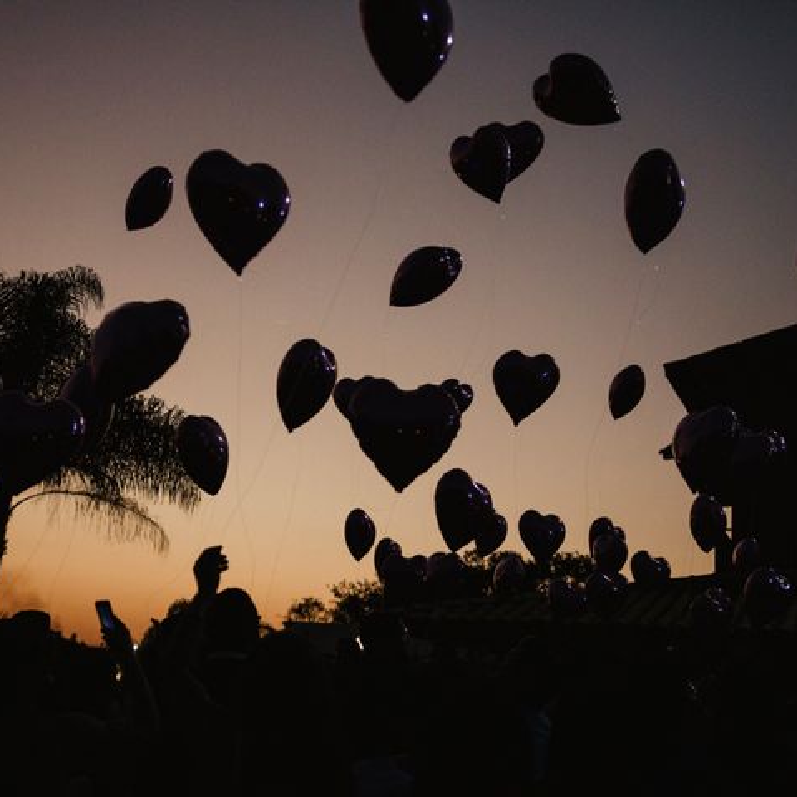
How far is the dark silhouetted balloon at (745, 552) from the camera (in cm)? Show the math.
Edges: (745, 537), (745, 572)
Actual size ≈ 33.4 cm
Apparent size = 572 - 537 = 35 px
Focal length ≈ 960 px
Distance from the camera = focal length · actual size / apparent size = 960 · 33.4 / 35 = 916.1 cm
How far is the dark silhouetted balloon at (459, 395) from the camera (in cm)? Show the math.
Edges: (445, 379), (467, 409)
Actual size ≈ 32.4 cm
Apparent size = √((467 - 445)² + (409 - 379)²) = 37 px
Distance from the camera = focal length · actual size / apparent size = 960 · 32.4 / 37 = 840.6 cm
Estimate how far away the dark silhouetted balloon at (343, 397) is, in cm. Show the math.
Edges: (353, 378), (343, 417)
Actual size ≈ 31.3 cm
Apparent size = √((353 - 343)² + (417 - 378)²) = 40 px
Distance from the camera = focal length · actual size / apparent size = 960 · 31.3 / 40 = 751.2 cm
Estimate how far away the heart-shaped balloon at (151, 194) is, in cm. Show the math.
Edges: (165, 166), (131, 232)
Actual size ≈ 45.6 cm
Apparent size = √((165 - 131)² + (232 - 166)²) = 74 px
Distance from the camera = focal length · actual size / apparent size = 960 · 45.6 / 74 = 591.6 cm
